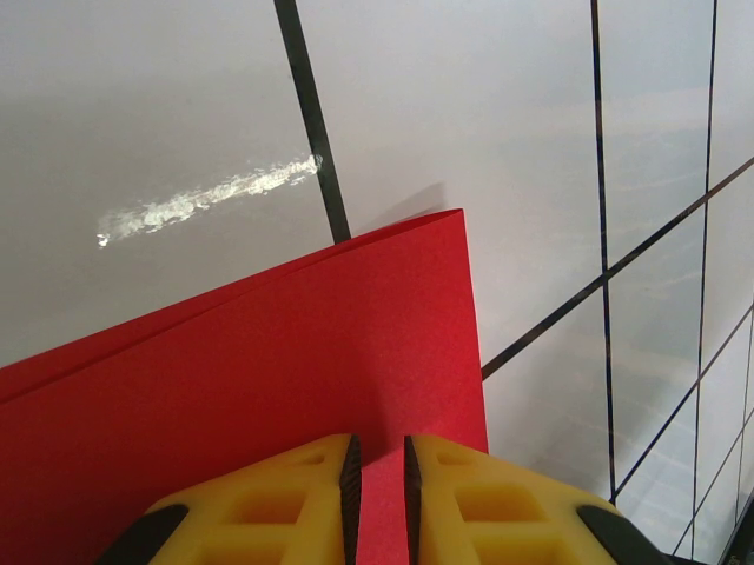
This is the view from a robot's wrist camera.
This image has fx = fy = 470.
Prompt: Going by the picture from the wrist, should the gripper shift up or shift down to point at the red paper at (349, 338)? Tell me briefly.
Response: Direction: up.

